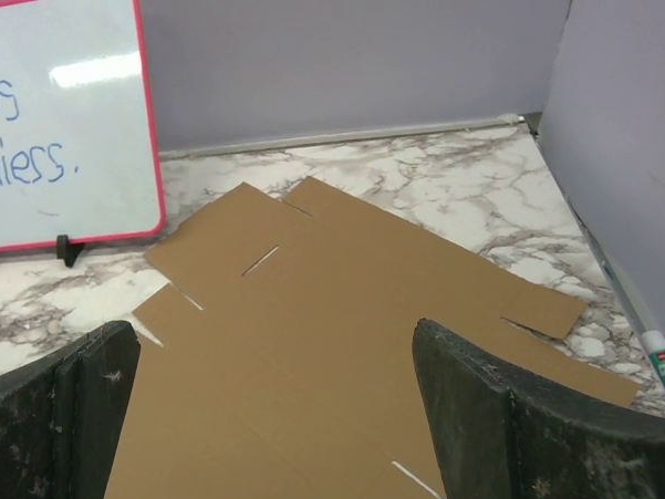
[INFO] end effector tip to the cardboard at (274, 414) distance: 317 mm.
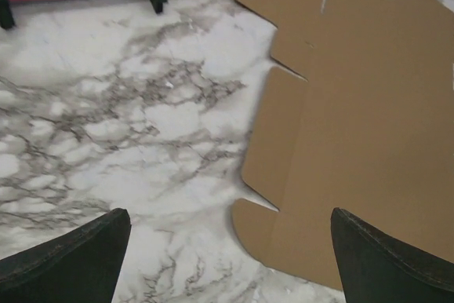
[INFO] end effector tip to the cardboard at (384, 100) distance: 407 mm.
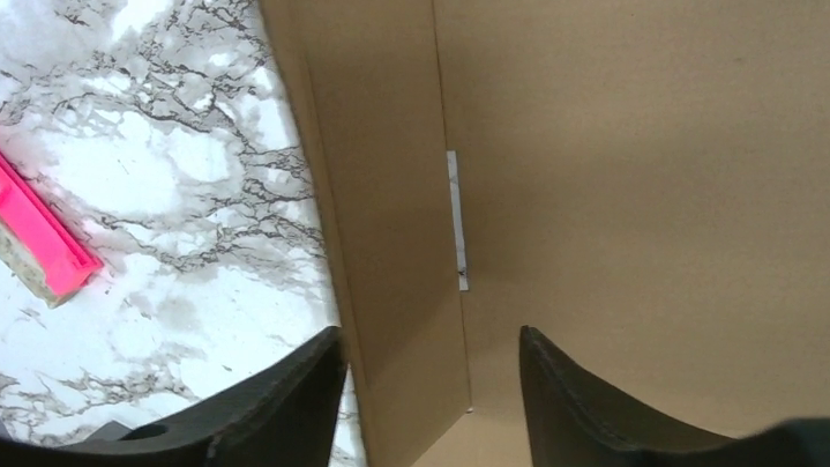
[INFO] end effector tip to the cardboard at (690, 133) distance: 111 mm.
